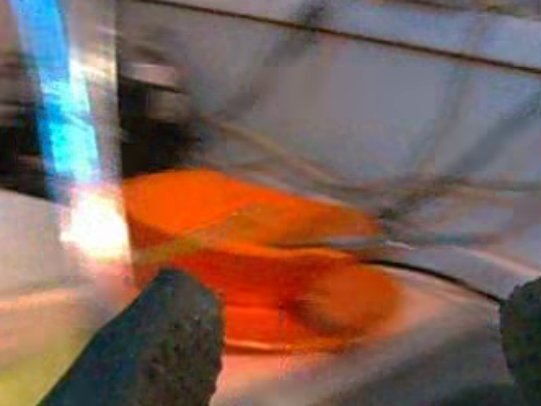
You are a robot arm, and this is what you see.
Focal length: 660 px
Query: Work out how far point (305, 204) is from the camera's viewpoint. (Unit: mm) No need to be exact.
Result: about 529 millimeters
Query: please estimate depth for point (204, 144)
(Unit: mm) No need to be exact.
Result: about 749 millimeters
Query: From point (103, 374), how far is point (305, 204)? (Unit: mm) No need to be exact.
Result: about 460 millimeters
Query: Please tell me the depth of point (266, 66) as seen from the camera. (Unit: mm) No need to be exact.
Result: about 702 millimeters
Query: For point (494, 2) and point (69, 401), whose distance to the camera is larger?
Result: point (494, 2)
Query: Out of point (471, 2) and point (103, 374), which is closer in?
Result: point (103, 374)
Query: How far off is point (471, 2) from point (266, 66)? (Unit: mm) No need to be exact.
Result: about 247 millimeters
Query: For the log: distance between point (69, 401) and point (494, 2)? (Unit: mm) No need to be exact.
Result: about 530 millimeters
